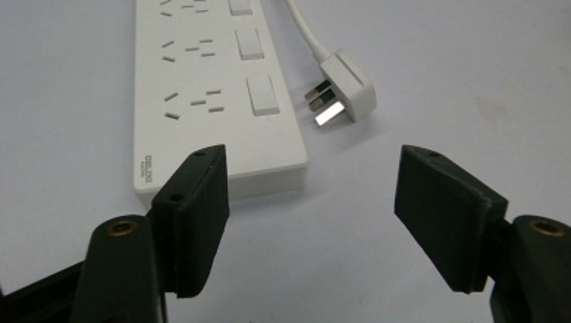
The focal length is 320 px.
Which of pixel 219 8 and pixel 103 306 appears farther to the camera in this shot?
pixel 219 8

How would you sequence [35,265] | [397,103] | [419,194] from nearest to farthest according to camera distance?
1. [419,194]
2. [35,265]
3. [397,103]

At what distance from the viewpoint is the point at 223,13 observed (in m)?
0.217

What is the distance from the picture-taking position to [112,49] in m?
0.228

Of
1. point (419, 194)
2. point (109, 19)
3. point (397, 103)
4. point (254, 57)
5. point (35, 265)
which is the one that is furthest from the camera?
point (109, 19)

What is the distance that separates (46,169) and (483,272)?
0.208 metres

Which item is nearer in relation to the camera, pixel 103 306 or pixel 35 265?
pixel 103 306

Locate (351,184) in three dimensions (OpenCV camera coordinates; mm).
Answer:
(38, 13, 183)

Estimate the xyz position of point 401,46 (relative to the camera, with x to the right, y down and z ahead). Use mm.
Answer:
(90, -90, 247)

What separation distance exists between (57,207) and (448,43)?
288mm

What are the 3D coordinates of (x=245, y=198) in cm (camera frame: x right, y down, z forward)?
(-2.2, 2.0, 17.4)

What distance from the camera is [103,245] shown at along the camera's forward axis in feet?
0.214

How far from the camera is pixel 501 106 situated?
0.722ft

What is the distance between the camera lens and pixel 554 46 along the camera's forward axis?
0.850ft

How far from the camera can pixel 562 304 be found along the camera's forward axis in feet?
0.167

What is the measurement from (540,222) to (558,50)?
27.1cm

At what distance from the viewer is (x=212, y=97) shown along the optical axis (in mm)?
178

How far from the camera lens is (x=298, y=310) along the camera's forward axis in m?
0.147

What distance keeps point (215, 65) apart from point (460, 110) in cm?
16.5

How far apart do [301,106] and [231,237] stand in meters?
0.097

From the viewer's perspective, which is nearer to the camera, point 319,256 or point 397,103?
point 319,256

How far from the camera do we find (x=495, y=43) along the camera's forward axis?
0.838ft
